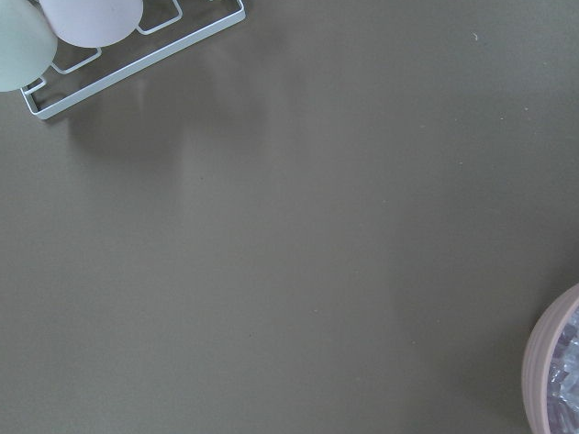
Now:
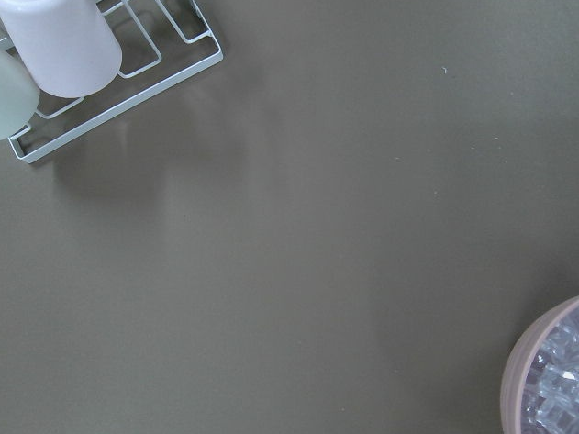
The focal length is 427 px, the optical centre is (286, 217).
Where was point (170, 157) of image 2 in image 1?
[188, 118]
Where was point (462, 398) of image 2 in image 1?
[480, 372]
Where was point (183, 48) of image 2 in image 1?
[205, 5]
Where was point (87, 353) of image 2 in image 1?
[100, 314]
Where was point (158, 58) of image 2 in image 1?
[178, 14]
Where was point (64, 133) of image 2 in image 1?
[80, 89]
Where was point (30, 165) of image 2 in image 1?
[44, 122]
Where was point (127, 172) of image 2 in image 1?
[143, 131]
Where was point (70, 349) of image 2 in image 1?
[82, 309]
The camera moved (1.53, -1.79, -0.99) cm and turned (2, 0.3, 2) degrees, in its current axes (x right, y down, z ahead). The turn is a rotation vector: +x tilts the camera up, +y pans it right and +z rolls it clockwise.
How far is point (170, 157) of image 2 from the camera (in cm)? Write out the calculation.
Match in image 1: (188, 118)
Lens distortion: small
With the camera's turn undone = (188, 118) rotated by (-2, -0.3, -2) degrees = (183, 137)
Shift in y = 137 - 157 = -20 px
Pixels from centre = 137 - 217 = -80 px
Depth = (focal length · move down - pixels from centre · move ahead) / shift = (427 · (-1.79) - (-80) · (-0.99)) / (-20) = (-764.33 - 79.2) / (-20) = -843.53 / (-20) = 42.2 cm
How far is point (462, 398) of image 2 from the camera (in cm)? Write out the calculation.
Match in image 1: (480, 372)
Lens distortion: small
With the camera's turn undone = (480, 372) rotated by (-2, -0.3, -2) degrees = (485, 382)
Shift in x = 485 - 462 = 23 px
Pixels from centre = 485 - 286 = 199 px
Depth = (focal length · move right - pixels from centre · move ahead) / shift = (427 · 1.53 - 199 · (-0.99)) / 23 = (653.31 - (-197.01)) / 23 = 850.32 / 23 = 37.0 cm
